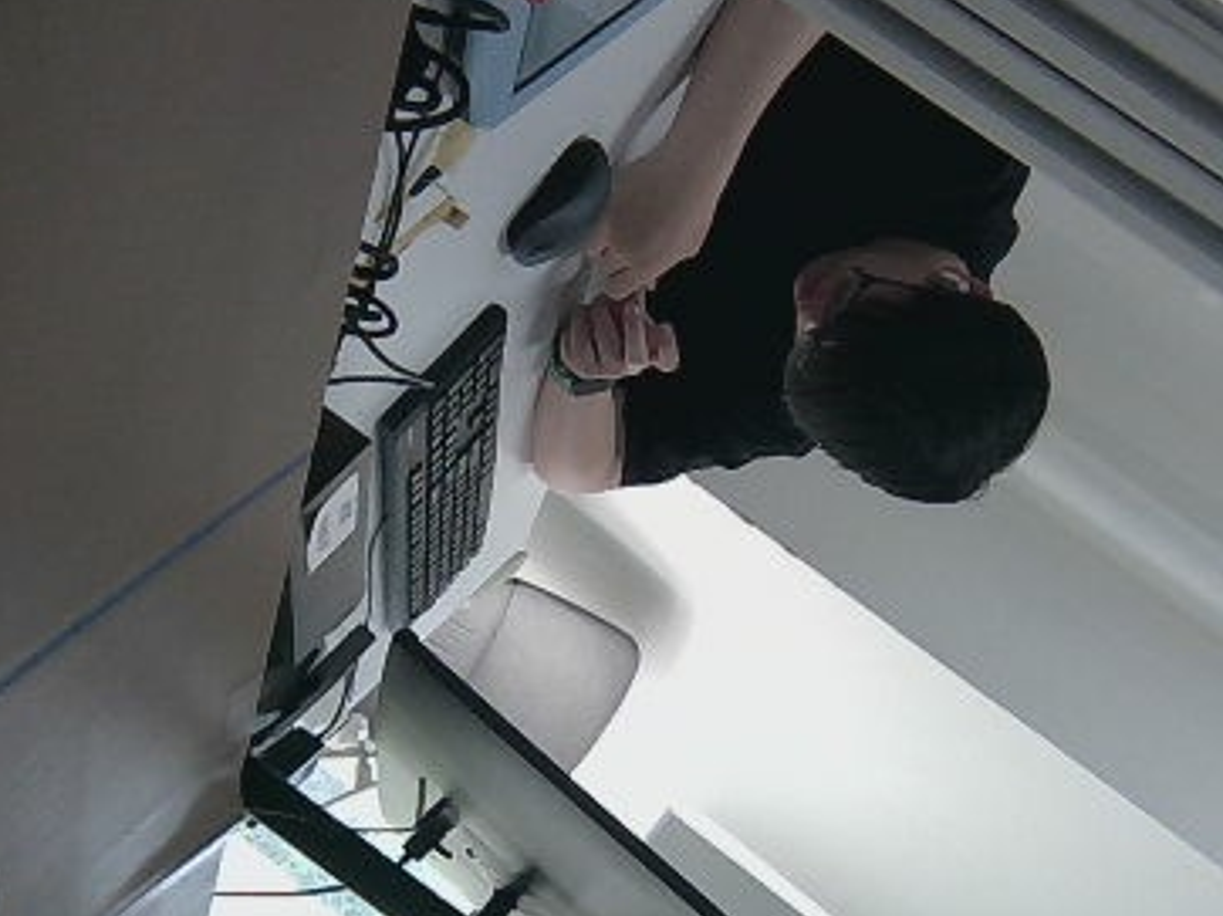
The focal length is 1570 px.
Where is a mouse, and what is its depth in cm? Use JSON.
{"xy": [565, 204], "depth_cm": 115.9}
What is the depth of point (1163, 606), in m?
2.49
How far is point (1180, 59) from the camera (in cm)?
44.1
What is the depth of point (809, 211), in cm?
147.2
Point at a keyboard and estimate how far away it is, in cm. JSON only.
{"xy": [437, 427], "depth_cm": 126.0}
